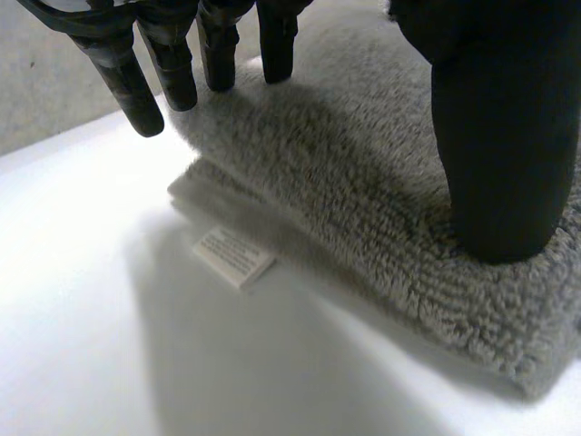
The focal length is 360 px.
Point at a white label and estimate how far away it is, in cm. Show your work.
Pixel: (234, 256)
Endpoints: (217, 274), (244, 239)
Apparent size = √((244 − 217)² + (274 − 239)²) = 44 px
Physical size ≈ 4.4 cm
Distance from the camera = focal length × physical size ÷ apparent size = 360 × 4.4 ÷ 44 = 36.0 cm
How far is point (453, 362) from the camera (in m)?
0.268
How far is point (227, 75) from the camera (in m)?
0.356
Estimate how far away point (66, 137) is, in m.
0.546
